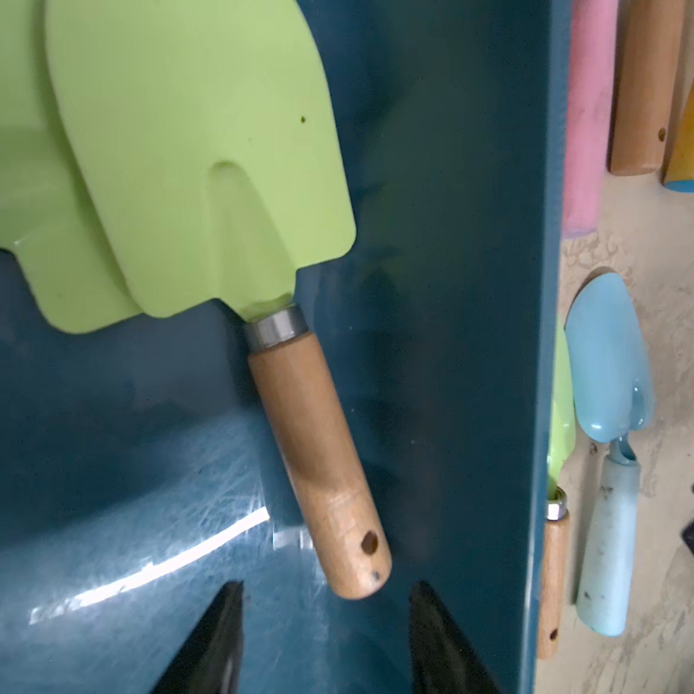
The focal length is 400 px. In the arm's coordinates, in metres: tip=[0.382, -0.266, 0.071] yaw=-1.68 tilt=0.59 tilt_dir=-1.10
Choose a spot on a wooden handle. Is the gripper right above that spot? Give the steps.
Wooden handle: pixel (317, 461)
Going straight down, the gripper lands at: (263, 479)
Error right in the picture: about 0.011 m
Error up in the picture: about 0.011 m
Picture right, in the arm's axes = (cos(yaw), sin(yaw)) = (cos(-1.68), sin(-1.68)) = (-0.109, -0.994)
Picture up, in the arm's axes = (-sin(yaw), cos(yaw)) = (0.994, -0.109)
Move = error right * picture right + error up * picture up = 0.011 * (-0.109, -0.994) + 0.011 * (0.994, -0.109) = (0.010, -0.012) m
Target = tip + move = (0.382, -0.266) + (0.010, -0.012) = (0.392, -0.278) m
Length of the move = sqrt(0.010^2 + (-0.012)^2) = 0.016 m
Lined up (within 0.02 m)? 0.016 < 0.02, so yes
